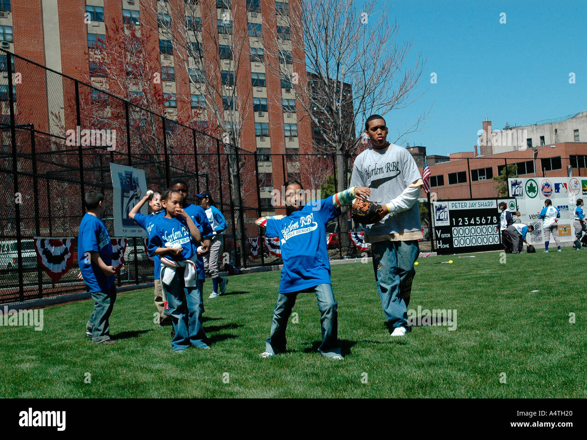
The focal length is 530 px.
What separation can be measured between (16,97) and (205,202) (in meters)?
8.97

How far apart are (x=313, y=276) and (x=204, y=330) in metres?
2.27

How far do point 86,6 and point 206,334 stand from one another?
47554 millimetres

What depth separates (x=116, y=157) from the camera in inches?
796

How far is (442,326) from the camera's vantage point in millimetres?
5606

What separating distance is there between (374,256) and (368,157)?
105 cm

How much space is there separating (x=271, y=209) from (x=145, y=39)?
57.0ft

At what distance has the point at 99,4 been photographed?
46699mm

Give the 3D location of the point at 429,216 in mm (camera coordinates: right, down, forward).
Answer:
(6102, -155, 23833)

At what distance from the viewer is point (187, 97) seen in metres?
40.2

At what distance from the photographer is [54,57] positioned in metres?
45.5

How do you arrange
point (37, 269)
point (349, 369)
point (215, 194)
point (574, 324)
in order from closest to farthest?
point (349, 369) → point (574, 324) → point (37, 269) → point (215, 194)

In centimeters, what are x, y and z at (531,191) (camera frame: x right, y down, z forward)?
(1180, -140, 2625)

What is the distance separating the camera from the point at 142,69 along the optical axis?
31.2 m

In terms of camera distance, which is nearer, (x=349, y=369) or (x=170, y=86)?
(x=349, y=369)

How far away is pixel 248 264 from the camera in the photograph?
21.6 m

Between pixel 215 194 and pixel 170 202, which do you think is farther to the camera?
pixel 215 194

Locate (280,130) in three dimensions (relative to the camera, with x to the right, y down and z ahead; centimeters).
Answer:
(-140, -950, 5657)

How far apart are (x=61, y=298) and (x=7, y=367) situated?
22.8ft

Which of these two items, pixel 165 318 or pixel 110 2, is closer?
pixel 165 318

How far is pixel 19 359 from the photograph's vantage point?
551 cm

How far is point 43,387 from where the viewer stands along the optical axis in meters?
4.18

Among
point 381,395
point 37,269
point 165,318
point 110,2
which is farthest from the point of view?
point 110,2
